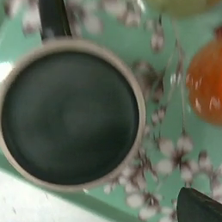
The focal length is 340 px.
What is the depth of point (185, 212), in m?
0.14
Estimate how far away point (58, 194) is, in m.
0.35
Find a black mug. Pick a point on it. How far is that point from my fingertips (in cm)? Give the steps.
Where the fingertips would meet: at (80, 192), depth ≈ 14.9 cm
Black mug: at (71, 119), depth ≈ 22.4 cm
Ahead = object depth − fingertip depth = 22.4 − 14.9 = 7.5 cm
Right of the fingertips ≈ -0.8 cm
Down from the fingertips ≈ -3.8 cm
Straight-line distance = √(ahead² + right² + down²) = √(7.5² + (-0.8)² + (-3.8)²) = 8.4 cm
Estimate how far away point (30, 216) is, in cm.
36.3
